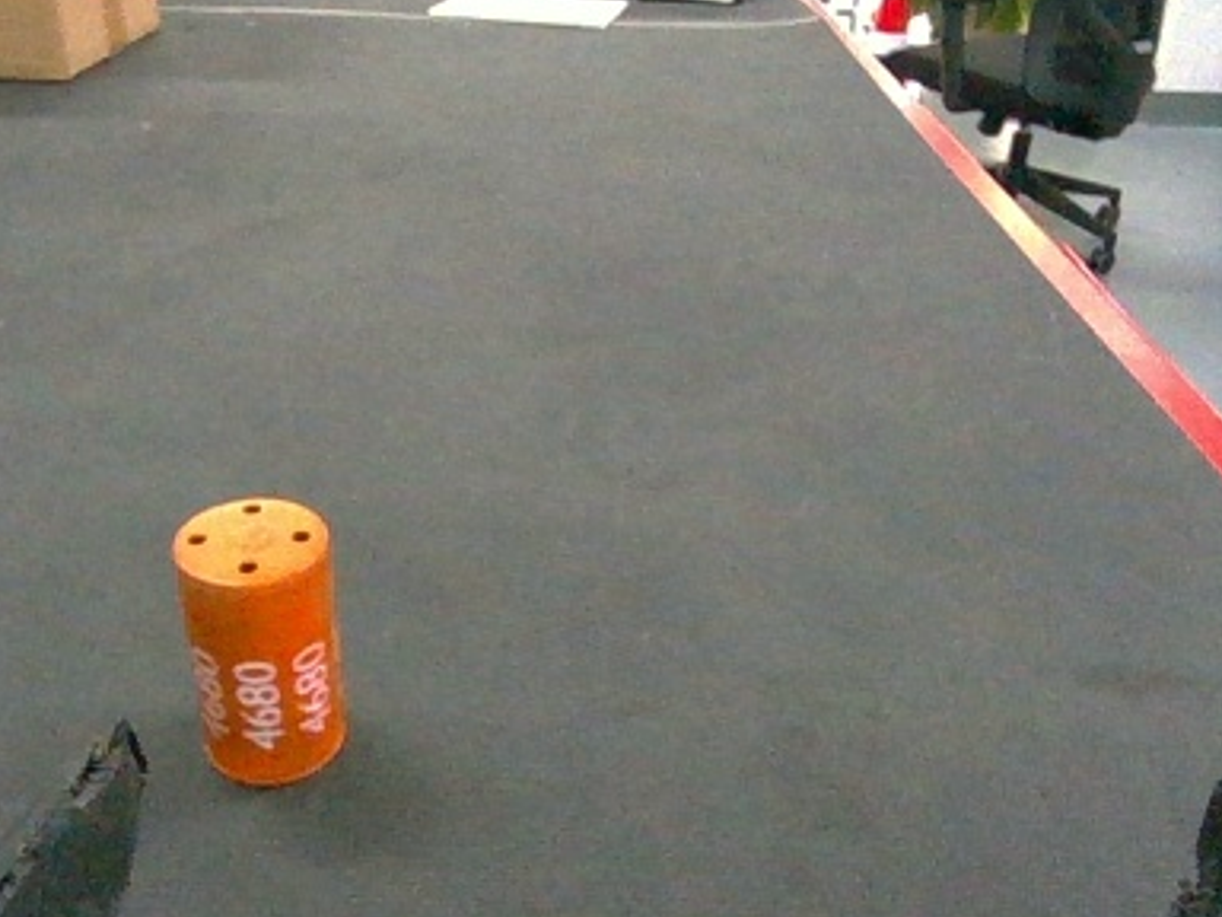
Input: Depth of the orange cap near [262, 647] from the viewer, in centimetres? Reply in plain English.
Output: Relative to the camera, the orange cap near [262, 647] sits at a depth of 37.3 cm.
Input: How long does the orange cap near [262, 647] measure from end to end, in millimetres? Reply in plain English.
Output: The actual length of the orange cap near [262, 647] is close to 91 mm.
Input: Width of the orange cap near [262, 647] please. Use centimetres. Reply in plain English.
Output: The width of the orange cap near [262, 647] is 4.2 cm.
